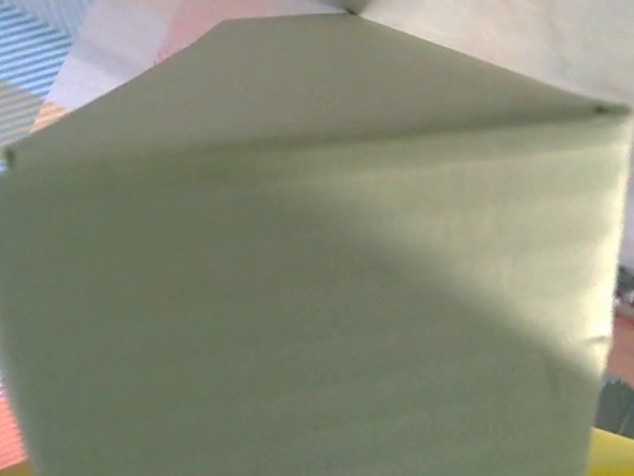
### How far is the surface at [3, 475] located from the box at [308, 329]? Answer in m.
0.050 m

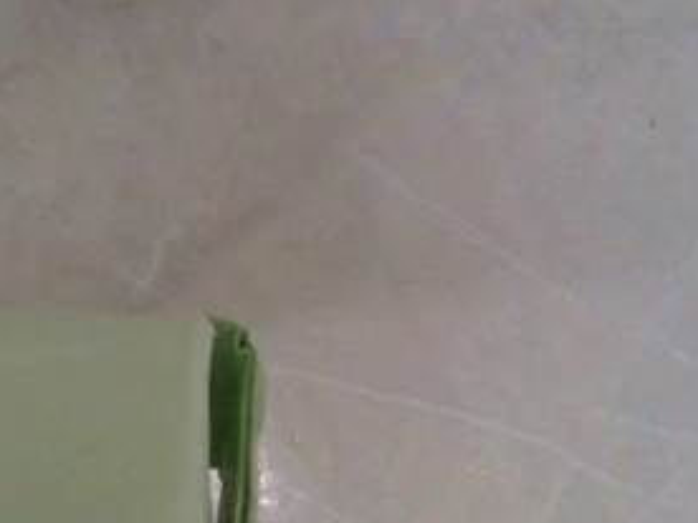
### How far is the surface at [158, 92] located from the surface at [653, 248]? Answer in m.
0.061 m

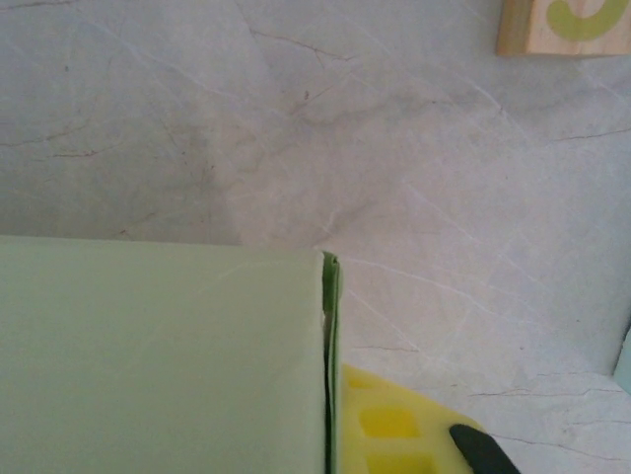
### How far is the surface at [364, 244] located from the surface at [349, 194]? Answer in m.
0.017 m

